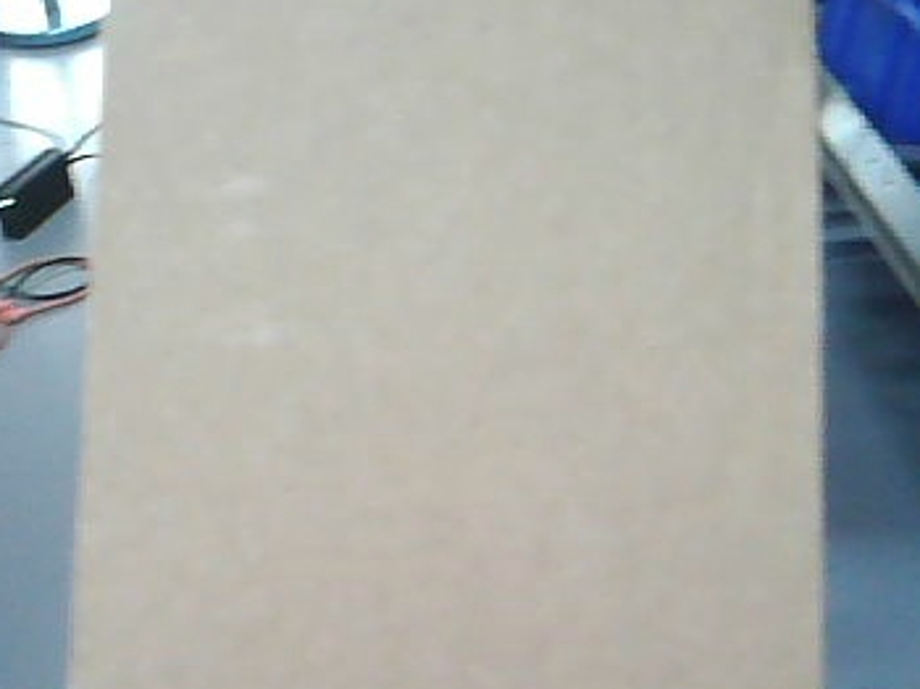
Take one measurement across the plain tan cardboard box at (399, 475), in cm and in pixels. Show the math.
Actual size ≈ 4.6 cm
Edges: (82, 475), (821, 475)
Size in pixels = 821 − 82 = 739 px
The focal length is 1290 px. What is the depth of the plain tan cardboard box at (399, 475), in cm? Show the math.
Depth = focal length × actual size / size in pixels = 1290 × 4.6 / 739 = 8.0 cm
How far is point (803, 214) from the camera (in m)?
0.082
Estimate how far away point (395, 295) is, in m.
0.083
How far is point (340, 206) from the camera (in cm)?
8.3
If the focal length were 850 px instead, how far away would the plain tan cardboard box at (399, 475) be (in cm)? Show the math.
Depth = focal length × actual size / size in pixels = 850 × 4.6 / 739 = 5.3 cm
